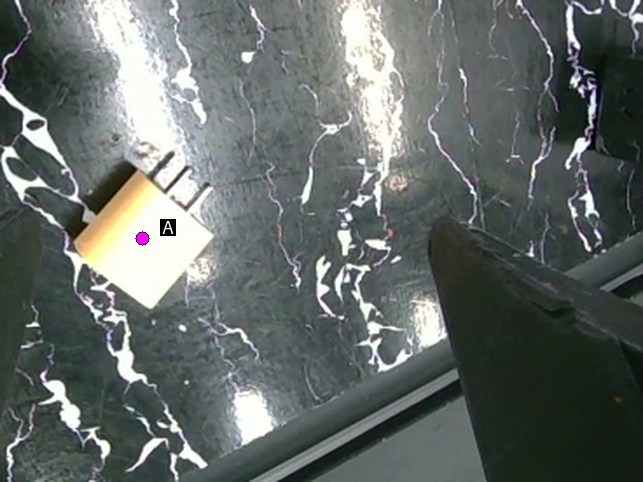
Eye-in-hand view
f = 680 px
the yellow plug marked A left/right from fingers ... left by 41 mm
